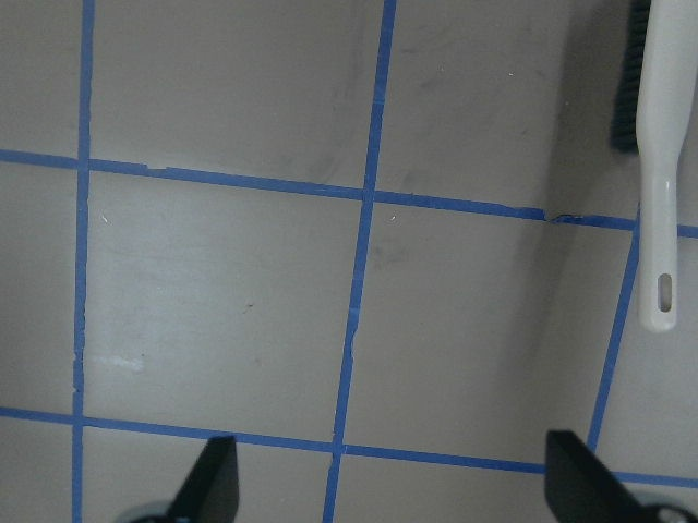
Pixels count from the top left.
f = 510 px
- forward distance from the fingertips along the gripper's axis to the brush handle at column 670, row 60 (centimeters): 22.1
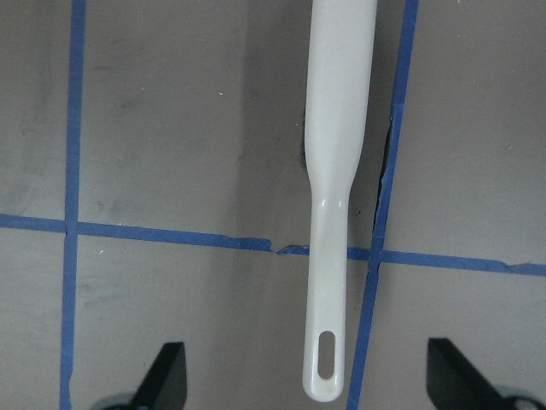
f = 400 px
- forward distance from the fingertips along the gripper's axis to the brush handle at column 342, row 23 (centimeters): 8.8
